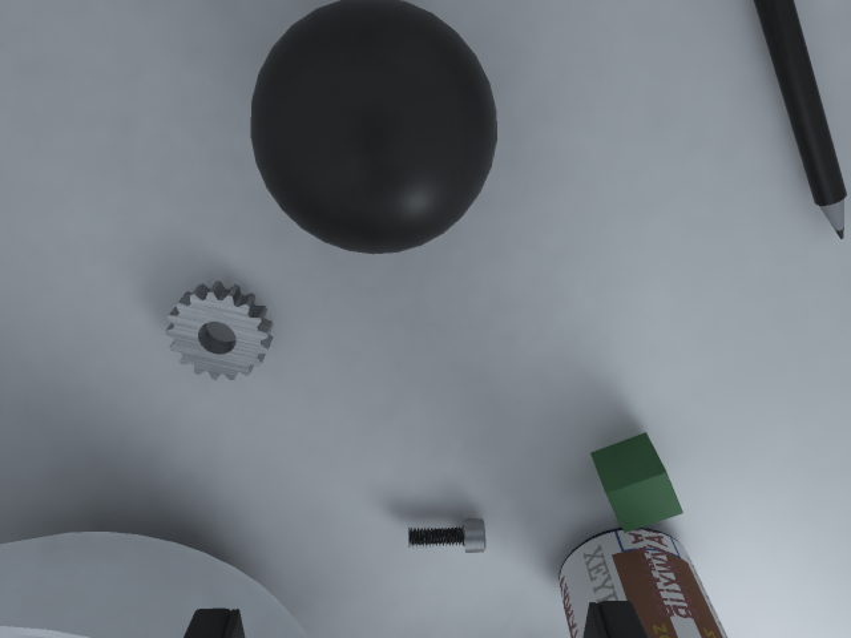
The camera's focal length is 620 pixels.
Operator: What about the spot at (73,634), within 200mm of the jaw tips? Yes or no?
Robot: Yes.
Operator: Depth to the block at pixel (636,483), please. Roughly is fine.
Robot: 205mm.
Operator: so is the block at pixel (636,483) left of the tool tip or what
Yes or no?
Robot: No.
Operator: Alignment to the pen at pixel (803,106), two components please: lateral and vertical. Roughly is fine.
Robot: Right by 104mm, up by 86mm.
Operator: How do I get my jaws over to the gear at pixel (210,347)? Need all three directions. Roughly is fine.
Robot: Left by 65mm, up by 12mm, forward by 92mm.
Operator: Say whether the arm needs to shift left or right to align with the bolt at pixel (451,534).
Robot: Right.
